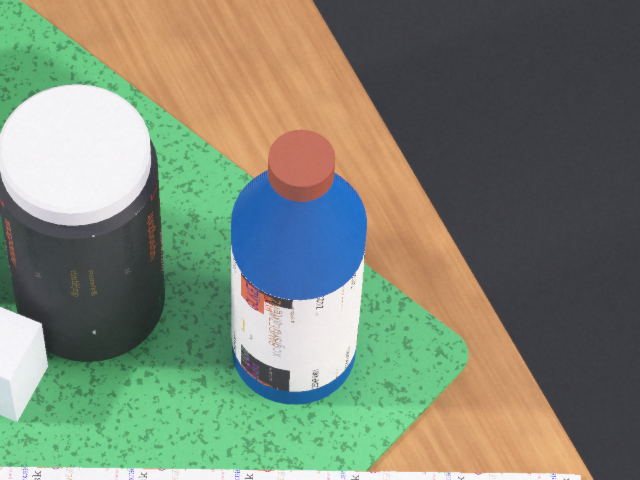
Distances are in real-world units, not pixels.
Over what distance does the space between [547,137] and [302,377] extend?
869 millimetres

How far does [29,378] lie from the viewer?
3.984 feet

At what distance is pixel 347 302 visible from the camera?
116.1 centimetres

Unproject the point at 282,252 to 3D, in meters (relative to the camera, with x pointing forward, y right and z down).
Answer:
(1.113, -0.017, 0.006)

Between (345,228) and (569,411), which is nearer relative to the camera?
(345,228)

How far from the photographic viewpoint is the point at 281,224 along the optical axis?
110.6 cm

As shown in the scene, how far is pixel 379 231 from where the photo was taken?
1287 mm

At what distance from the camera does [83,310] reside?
118.7 centimetres

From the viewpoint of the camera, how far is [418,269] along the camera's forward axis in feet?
4.188

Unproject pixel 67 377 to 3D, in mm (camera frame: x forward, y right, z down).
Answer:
(1236, -128, 70)

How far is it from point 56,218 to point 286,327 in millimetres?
124

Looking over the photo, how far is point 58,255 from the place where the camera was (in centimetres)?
114.1

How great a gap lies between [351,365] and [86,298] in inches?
5.76

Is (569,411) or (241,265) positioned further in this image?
(569,411)

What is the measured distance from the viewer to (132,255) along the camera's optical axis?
1.161m

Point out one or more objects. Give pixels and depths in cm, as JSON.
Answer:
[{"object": "bottle", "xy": [296, 273], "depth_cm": 111.9}]

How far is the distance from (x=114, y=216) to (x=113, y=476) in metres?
0.152

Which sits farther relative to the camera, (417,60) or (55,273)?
(417,60)
